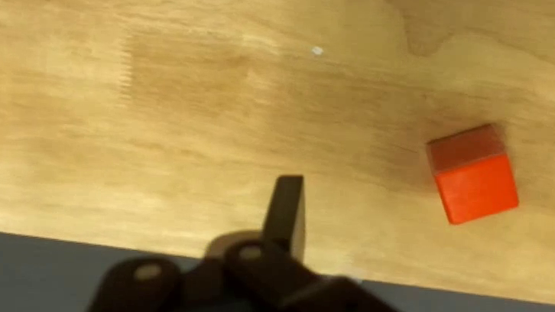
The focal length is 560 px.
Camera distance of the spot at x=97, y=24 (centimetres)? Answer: 27.0 centimetres.
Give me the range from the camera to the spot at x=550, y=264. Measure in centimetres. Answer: 33.0 centimetres from the camera.
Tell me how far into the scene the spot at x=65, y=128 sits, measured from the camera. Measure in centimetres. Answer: Looks like 30.3 centimetres.
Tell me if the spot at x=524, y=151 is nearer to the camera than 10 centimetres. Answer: No.
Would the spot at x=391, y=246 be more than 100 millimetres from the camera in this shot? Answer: Yes.
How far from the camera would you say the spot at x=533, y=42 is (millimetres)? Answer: About 252 millimetres.
